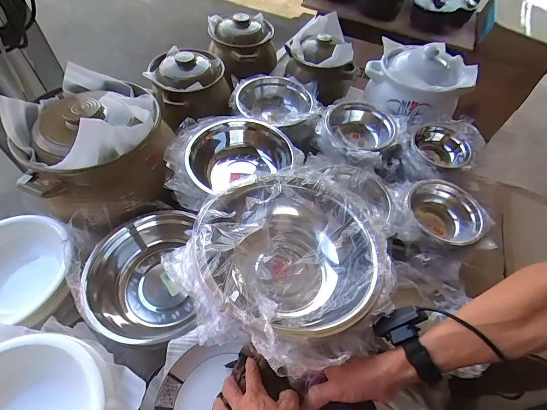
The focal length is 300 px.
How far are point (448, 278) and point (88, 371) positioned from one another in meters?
0.674

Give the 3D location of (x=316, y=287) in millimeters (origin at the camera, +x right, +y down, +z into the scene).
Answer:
(70, 135, 483)

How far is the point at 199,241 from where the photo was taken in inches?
16.46

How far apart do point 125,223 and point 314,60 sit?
0.665 meters

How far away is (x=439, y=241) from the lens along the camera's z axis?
637 millimetres

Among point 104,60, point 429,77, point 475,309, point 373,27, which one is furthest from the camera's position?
point 104,60

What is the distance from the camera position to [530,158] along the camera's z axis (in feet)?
5.769

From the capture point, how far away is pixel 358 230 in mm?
484

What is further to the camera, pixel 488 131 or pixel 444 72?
pixel 488 131

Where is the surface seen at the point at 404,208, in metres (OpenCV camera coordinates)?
(0.298, 0.008, 0.673)

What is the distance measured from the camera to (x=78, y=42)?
184.4cm

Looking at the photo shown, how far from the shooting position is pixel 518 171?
1.794 metres

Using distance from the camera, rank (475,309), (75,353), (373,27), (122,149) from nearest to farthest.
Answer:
(475,309) → (75,353) → (122,149) → (373,27)

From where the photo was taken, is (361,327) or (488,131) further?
(488,131)

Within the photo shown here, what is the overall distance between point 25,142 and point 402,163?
2.853 feet

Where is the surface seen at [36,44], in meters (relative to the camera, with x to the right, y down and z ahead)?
(-0.609, -0.414, 0.760)

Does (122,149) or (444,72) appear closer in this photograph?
(122,149)

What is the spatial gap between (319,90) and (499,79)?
1.010m

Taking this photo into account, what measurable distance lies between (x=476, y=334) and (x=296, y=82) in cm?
77.5

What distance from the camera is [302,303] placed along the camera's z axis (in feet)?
1.556

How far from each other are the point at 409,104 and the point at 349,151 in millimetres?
264

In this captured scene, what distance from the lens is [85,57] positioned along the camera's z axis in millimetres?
1915

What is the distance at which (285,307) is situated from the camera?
0.472 meters
